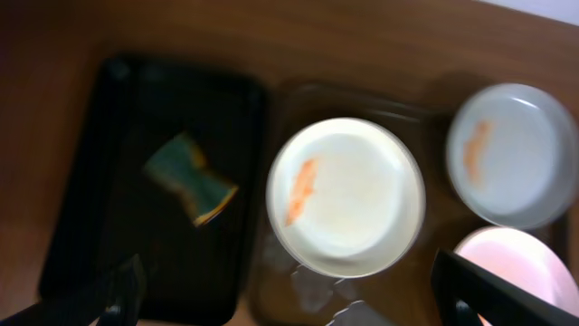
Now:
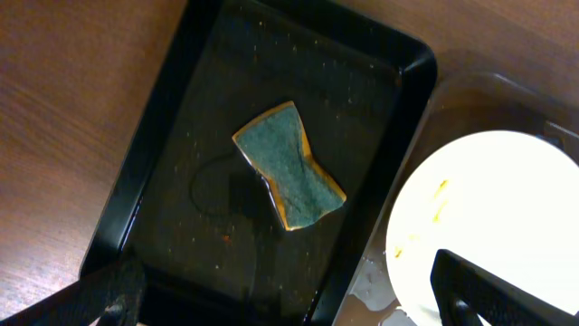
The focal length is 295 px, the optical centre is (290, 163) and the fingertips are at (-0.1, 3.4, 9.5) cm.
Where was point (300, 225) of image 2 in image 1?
[206, 214]
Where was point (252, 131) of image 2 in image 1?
[156, 158]
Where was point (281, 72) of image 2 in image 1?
[173, 115]
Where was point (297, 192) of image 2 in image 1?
[199, 192]
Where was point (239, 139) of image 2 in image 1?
[148, 165]
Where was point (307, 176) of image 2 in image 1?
[204, 180]
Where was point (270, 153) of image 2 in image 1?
[171, 170]
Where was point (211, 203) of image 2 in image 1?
[136, 216]
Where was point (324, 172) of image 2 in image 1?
[219, 175]
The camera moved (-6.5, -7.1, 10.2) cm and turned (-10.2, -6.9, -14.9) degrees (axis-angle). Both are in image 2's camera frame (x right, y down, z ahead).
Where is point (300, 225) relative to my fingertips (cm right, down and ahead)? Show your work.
In image 1: (206, 214)
Lens distortion: small
With the camera's turn undone = (206, 214) rotated by (10.2, 6.9, 14.9) degrees = (240, 143)
Parallax in y = 143 - 225 = -82 px
Pixels from centre = 143 - 163 = -20 px
Depth = (focal length × move down - pixels from centre × move ahead) / parallax = (295 × (-7.1) - (-20) × 10.2) / (-82) = (-2094.5 - (-204)) / (-82) = -1890.5 / (-82) = 23.1 cm
Right of the camera = (x - centre x) × depth / focal length = (300 - 290) × 23.1 / 295 = 0.8 cm
Down from the camera = (y - centre y) × depth / focal length = (225 - 163) × 23.1 / 295 = 4.9 cm
Offset = (right, down, depth) - fingertips = (0.8, 4.9, 23.1) - (-0.1, 3.4, 9.5) = (0.9, 1.5, 13.6) cm
Between the fingers? no
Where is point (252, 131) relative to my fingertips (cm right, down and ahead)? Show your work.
In image 1: (156, 158)
Lens distortion: small
With the camera's turn undone = (156, 158) rotated by (10.2, 6.9, 14.9) degrees = (206, 77)
Parallax in y = 77 - 131 = -54 px
Pixels from centre = 77 - 163 = -86 px
Depth = (focal length × move down - pixels from centre × move ahead) / parallax = (295 × (-7.1) - (-86) × 10.2) / (-54) = (-2094.5 - (-877.2)) / (-54) = -1217.3 / (-54) = 22.5 cm
Right of the camera = (x - centre x) × depth / focal length = (252 - 290) × 22.5 / 295 = -2.9 cm
Down from the camera = (y - centre y) × depth / focal length = (131 - 163) × 22.5 / 295 = -2.4 cm
Offset = (right, down, depth) - fingertips = (-2.9, -2.4, 22.5) - (-0.1, 3.4, 9.5) = (-2.8, -5.8, 13.0) cm
Between the fingers? no
